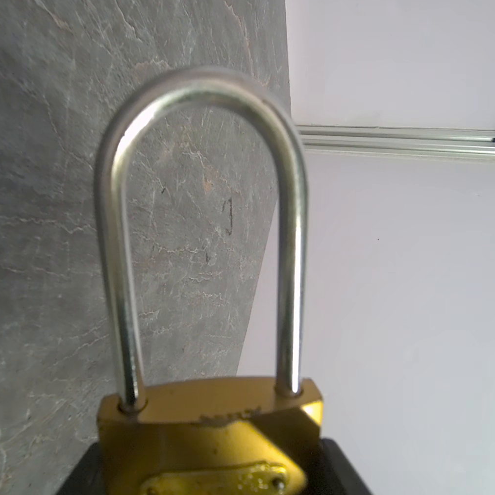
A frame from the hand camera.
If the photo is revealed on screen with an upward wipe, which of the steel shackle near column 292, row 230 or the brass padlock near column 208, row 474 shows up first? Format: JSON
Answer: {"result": "the brass padlock"}
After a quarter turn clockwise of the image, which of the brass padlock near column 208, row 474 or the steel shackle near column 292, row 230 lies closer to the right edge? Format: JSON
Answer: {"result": "the steel shackle"}
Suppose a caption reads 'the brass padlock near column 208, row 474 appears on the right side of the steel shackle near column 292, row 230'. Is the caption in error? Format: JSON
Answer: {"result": "yes"}
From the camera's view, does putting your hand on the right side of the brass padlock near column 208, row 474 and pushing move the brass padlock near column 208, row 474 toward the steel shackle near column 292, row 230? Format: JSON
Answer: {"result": "no"}
